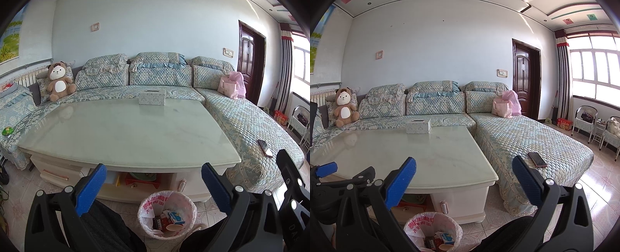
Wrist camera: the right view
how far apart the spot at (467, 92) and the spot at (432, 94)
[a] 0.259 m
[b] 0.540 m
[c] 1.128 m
b
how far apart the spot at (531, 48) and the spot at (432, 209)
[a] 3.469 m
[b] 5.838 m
a
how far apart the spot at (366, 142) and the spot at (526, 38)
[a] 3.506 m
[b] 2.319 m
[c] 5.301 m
a
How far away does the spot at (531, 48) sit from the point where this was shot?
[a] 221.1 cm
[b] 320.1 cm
a
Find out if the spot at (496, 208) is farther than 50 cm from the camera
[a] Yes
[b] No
a
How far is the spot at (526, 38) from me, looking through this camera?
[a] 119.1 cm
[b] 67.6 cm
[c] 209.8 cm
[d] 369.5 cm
c
